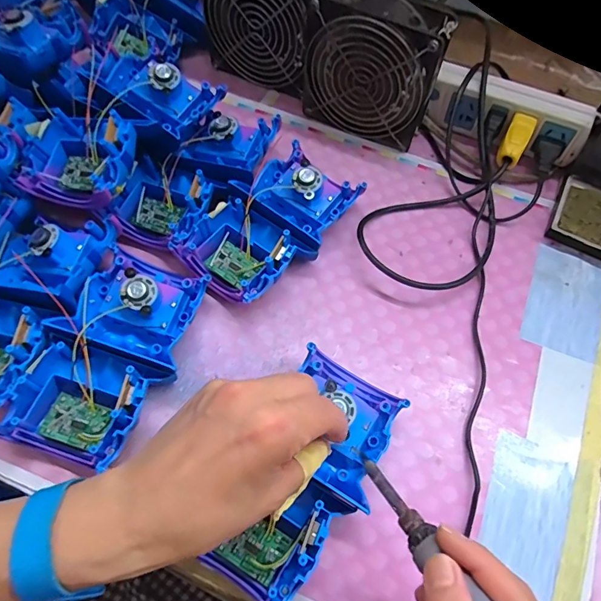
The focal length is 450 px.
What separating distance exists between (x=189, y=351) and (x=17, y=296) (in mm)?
131

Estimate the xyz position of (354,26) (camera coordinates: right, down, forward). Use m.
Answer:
(0.046, -0.231, 0.393)

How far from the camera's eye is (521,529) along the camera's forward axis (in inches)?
11.68

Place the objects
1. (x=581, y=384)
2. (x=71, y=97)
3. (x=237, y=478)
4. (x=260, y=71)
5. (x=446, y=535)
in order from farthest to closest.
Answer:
(x=260, y=71) → (x=71, y=97) → (x=581, y=384) → (x=446, y=535) → (x=237, y=478)

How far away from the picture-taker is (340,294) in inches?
15.08

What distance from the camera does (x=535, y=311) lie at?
14.99 inches

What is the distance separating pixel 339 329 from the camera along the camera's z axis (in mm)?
367

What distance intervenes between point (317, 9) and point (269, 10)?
0.070m

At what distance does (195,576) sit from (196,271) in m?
0.222

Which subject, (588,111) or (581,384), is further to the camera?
(588,111)

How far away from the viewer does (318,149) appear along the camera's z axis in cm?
46.8

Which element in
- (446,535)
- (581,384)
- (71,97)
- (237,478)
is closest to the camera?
(237,478)

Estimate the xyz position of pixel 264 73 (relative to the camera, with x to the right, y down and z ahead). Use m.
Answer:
(-0.038, -0.239, 0.492)

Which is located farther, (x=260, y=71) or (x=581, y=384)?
(x=260, y=71)

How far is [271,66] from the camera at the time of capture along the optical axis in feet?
1.581

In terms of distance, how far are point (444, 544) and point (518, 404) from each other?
165 millimetres

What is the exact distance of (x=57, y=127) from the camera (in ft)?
1.250

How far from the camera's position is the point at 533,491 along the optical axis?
30.9 centimetres

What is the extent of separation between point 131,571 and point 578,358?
0.355m

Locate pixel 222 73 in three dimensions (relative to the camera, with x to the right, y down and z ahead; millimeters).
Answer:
(-86, -251, 515)

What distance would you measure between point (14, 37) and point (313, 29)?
26.2cm

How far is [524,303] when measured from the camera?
0.385 meters

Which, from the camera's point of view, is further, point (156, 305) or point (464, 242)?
point (464, 242)
